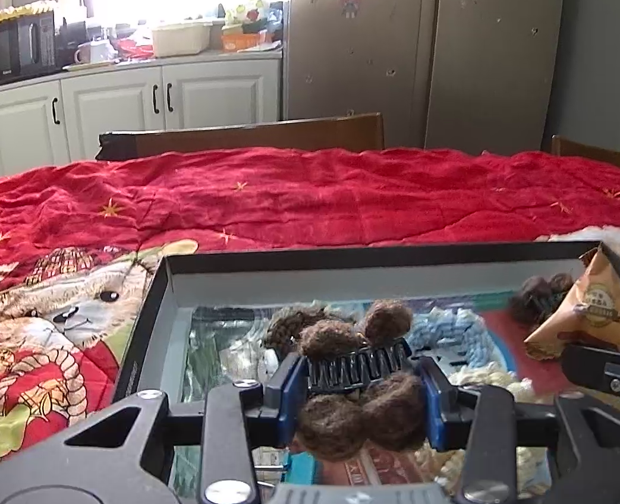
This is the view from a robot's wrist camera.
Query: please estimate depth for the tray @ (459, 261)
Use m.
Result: around 0.283 m
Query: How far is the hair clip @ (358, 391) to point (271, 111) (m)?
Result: around 1.616 m
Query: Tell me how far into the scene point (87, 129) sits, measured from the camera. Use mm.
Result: around 1586 mm
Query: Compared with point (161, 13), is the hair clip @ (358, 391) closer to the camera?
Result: yes
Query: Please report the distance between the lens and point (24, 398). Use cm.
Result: around 20.5 cm
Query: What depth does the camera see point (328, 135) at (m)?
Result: around 0.684 m
